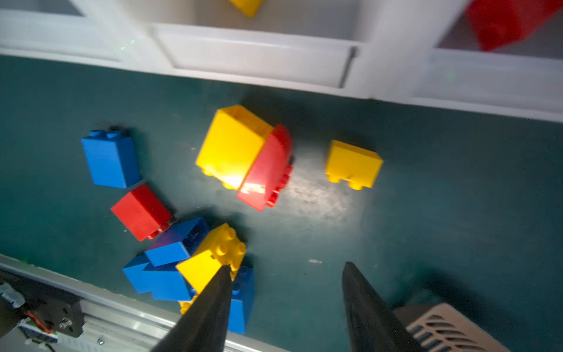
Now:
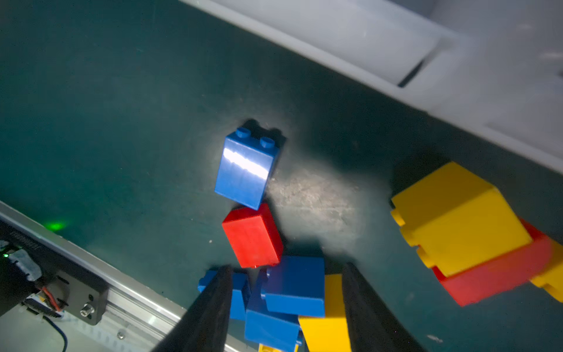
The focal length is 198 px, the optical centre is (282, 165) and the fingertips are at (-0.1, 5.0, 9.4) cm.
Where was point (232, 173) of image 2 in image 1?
[96, 164]
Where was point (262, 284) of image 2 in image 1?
[149, 247]
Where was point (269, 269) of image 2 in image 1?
[158, 236]
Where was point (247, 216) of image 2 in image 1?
[123, 196]
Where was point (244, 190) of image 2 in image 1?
[110, 175]
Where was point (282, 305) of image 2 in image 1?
[159, 257]
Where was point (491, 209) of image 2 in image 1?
[228, 127]
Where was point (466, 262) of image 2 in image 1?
[241, 174]
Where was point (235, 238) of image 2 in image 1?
[124, 217]
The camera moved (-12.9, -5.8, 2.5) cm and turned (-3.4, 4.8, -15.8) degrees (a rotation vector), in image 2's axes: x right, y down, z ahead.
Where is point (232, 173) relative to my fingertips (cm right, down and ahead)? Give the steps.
Match in image 1: (96, 164)
Lens distortion: small
Without the rotation = (96, 164) rotated by (3.4, -4.8, 15.8) degrees = (70, 94)
Parallax in x = 70 - 232 = -162 px
Pixels from centre = 70 - 282 = -212 px
Depth = (focal length * move right - pixels from centre * move ahead) / parallax = (198 * (-12.9) - (-212) * 2.5) / (-162) = (-2554.2 - (-530)) / (-162) = -2024.2 / (-162) = 12.5 cm
Right of the camera = (x - centre x) * depth / focal length = (232 - 282) * 12.5 / 198 = -3.2 cm
Down from the camera = (y - centre y) * depth / focal length = (173 - 165) * 12.5 / 198 = 0.5 cm
From the fingertips = (right, down, depth) - fingertips = (-3.2, 0.5, 12.5) - (-0.1, 5.0, 9.4) = (-3.1, -4.5, 3.1) cm
If I closed now, would that point be between the fingertips? no
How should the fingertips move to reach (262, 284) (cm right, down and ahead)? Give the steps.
Match in image 1: (149, 247)
Lens distortion: small
Without the rotation = (149, 247) rotated by (3.4, -4.8, 15.8) degrees = (109, 196)
Parallax in x = 109 - 262 = -153 px
Pixels from centre = 109 - 282 = -173 px
Depth = (focal length * move right - pixels from centre * move ahead) / parallax = (198 * (-12.9) - (-173) * 2.5) / (-153) = (-2554.2 - (-432.5)) / (-153) = -2121.7 / (-153) = 13.9 cm
Right of the camera ≈ -1.4 cm
Down from the camera ≈ 7.8 cm
From the fingertips = (right, down, depth) - fingertips = (-1.4, 7.8, 13.9) - (-0.1, 5.0, 9.4) = (-1.3, 2.8, 4.5) cm
If I closed now, would that point be between the fingertips? no
